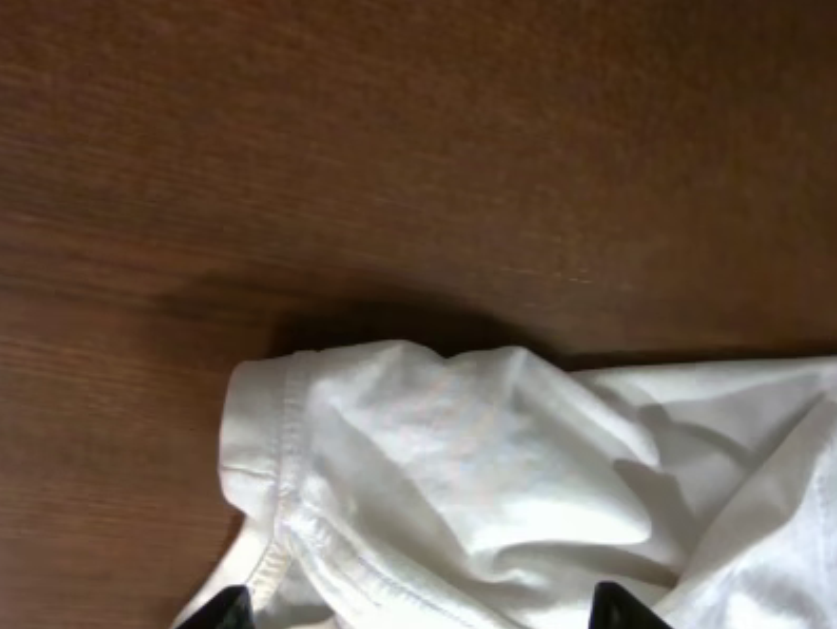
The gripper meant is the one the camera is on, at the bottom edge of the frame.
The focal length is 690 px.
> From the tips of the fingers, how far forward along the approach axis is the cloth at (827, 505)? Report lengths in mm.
155 mm
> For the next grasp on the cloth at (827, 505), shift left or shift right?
Right
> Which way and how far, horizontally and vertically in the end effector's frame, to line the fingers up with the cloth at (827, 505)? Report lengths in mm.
Right by 163 mm / down by 95 mm
